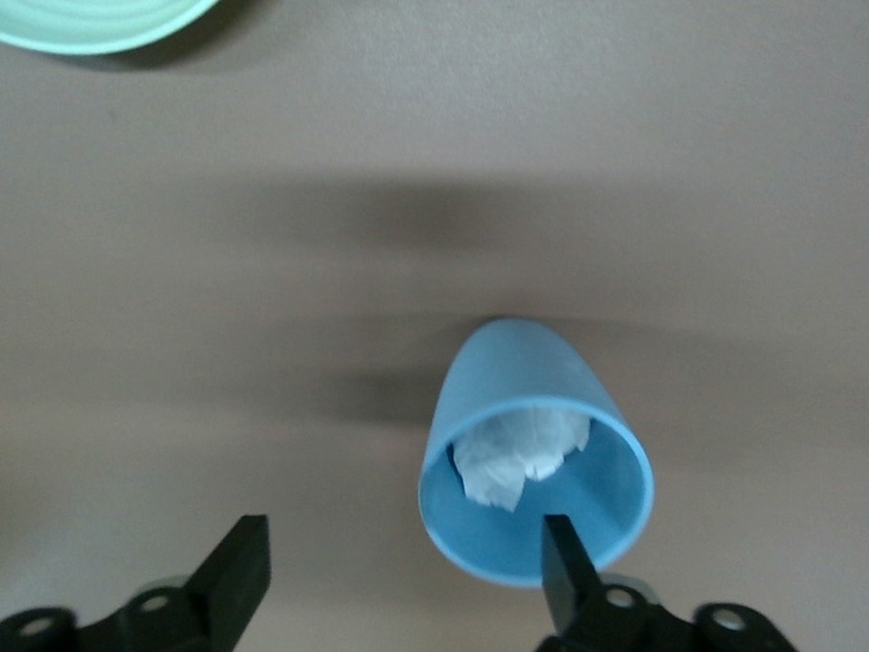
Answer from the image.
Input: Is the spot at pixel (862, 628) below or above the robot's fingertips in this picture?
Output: below
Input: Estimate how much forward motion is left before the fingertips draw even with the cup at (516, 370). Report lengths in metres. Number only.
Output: 0.033
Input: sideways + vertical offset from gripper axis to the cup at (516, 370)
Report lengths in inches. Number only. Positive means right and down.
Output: (1.5, -1.8)
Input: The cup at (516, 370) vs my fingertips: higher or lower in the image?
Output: higher
